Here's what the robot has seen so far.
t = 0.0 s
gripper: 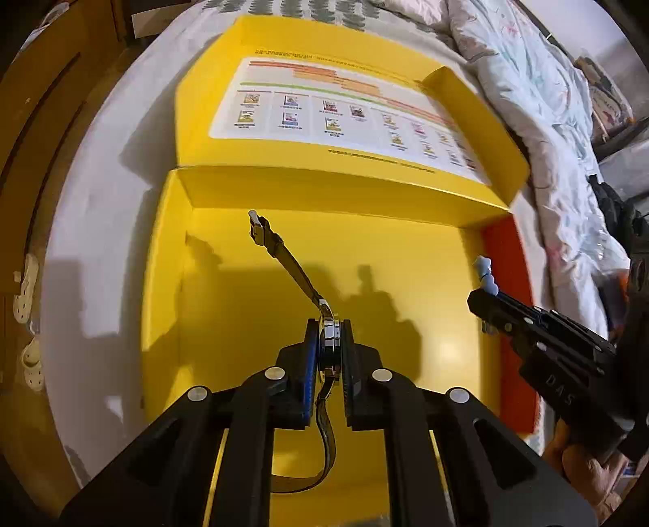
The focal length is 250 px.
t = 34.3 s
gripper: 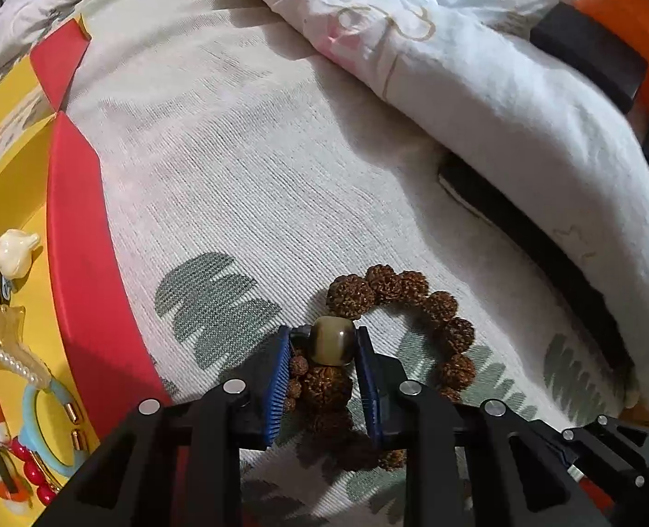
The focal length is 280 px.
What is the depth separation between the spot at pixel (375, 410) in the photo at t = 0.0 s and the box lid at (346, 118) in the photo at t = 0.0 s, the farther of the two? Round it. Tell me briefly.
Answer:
Approximately 5 in.
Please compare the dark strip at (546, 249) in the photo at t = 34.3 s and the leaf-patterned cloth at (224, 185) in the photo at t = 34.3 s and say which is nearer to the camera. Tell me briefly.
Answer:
The leaf-patterned cloth is closer.
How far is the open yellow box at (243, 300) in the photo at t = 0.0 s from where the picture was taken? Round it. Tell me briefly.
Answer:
7 in or so.
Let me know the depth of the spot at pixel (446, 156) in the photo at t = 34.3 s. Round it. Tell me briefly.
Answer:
7 in from the camera.
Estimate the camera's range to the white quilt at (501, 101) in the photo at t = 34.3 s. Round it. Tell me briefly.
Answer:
Around 4 in.
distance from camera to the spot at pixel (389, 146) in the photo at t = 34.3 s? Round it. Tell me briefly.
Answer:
Its depth is about 6 in.
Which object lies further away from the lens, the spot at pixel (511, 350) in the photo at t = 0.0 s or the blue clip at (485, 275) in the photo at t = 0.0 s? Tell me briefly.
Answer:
The spot at pixel (511, 350) in the photo at t = 0.0 s sits farther back.
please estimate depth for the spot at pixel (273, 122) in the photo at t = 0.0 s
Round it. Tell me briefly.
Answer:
Roughly 7 in.
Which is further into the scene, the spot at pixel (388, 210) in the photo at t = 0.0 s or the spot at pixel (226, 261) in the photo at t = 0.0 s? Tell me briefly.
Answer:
The spot at pixel (388, 210) in the photo at t = 0.0 s, it's more distant.
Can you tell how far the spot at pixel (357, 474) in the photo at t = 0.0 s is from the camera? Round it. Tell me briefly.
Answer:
Its depth is about 6 in.
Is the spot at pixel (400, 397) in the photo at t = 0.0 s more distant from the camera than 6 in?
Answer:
No
